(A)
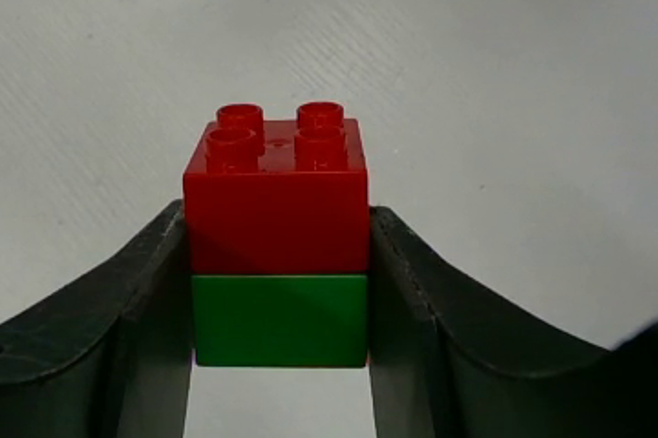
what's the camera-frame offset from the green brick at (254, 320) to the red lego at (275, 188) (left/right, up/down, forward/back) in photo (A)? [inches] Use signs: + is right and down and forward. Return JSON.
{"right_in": 0.1, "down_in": -1.0, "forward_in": -0.3}
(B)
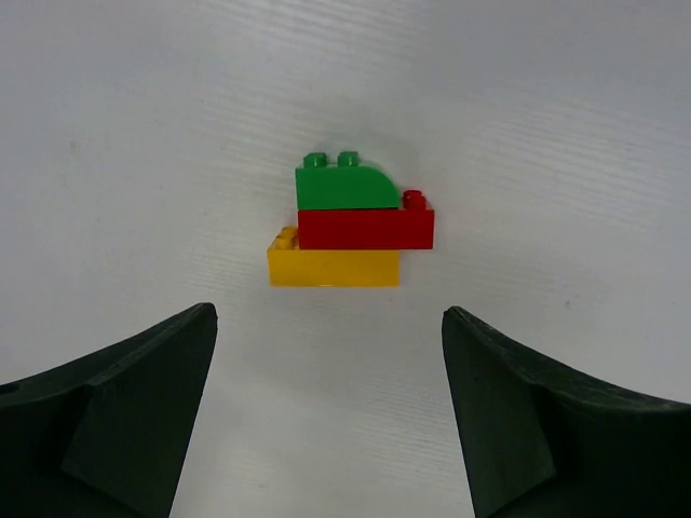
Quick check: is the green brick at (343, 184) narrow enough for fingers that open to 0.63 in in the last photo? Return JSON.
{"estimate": false}
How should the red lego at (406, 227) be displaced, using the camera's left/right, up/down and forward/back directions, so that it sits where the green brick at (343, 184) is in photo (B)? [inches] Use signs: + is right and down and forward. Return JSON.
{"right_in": -1.2, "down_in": -0.7, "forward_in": -0.2}
